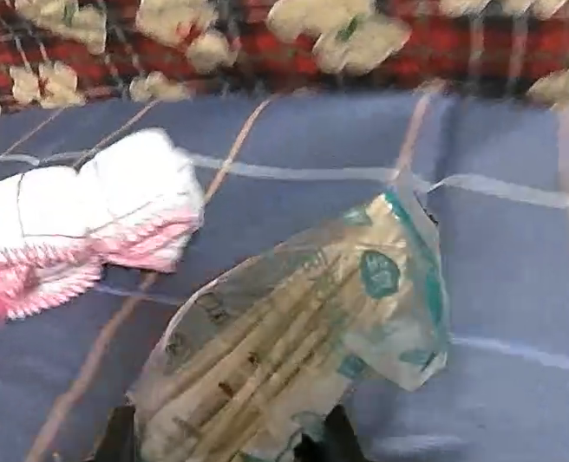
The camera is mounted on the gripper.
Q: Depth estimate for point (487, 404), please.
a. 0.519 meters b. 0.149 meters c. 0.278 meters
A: b
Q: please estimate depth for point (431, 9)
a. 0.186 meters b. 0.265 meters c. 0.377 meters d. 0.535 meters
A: b
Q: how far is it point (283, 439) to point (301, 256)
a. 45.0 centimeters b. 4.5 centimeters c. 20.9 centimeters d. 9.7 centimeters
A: b
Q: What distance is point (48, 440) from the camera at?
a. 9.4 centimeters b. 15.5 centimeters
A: b
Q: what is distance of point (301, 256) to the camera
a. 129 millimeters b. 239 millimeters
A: a
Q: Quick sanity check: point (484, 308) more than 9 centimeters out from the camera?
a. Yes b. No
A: a
